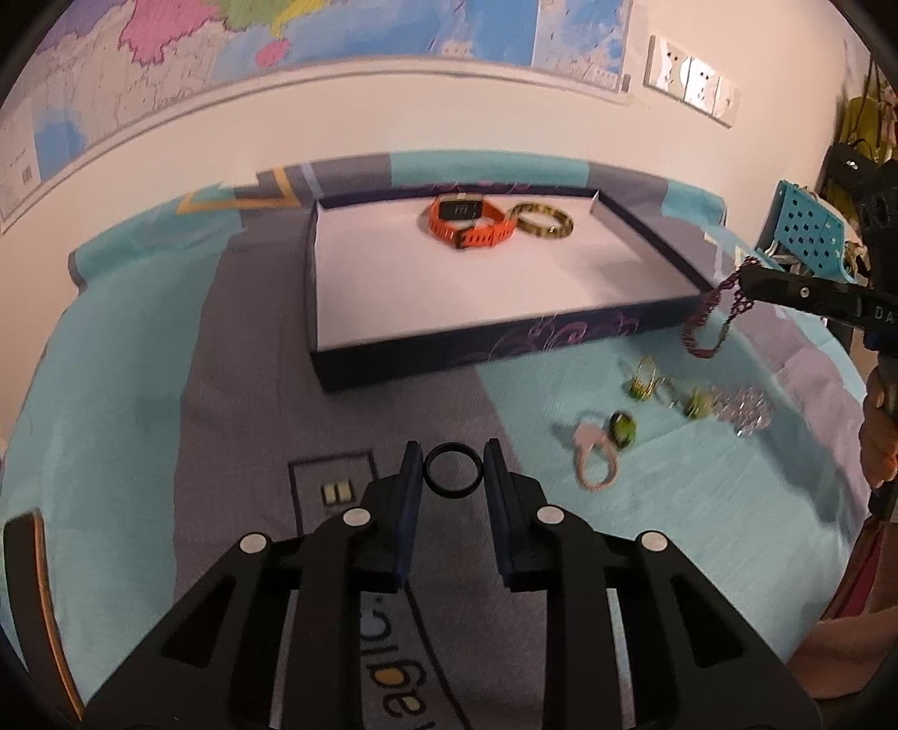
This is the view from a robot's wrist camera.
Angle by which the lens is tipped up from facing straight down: 40°
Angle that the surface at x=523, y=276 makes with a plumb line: 89°
